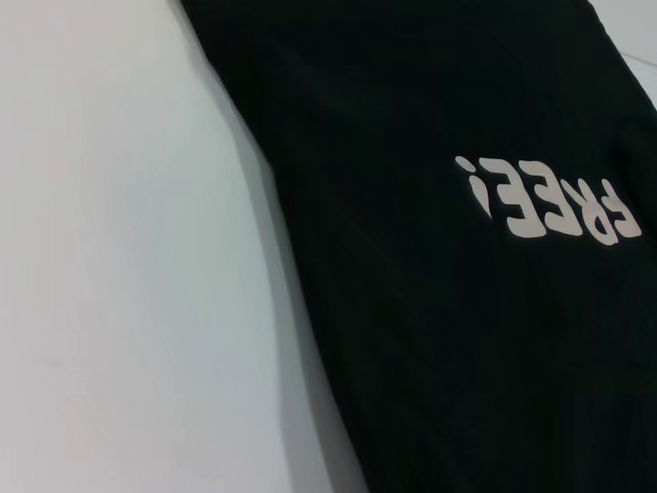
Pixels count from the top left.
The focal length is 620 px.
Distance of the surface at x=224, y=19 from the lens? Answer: 29 cm
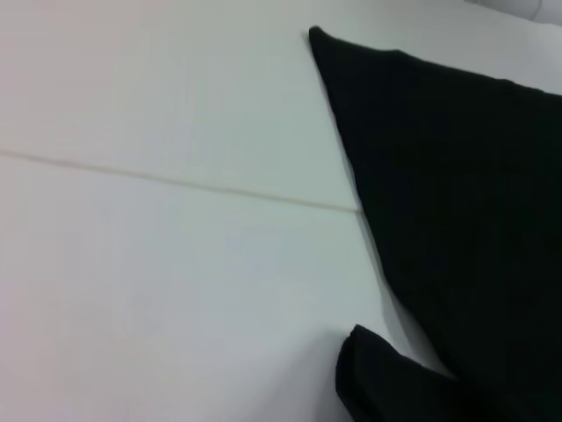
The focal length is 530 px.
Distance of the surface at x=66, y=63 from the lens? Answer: 39 cm
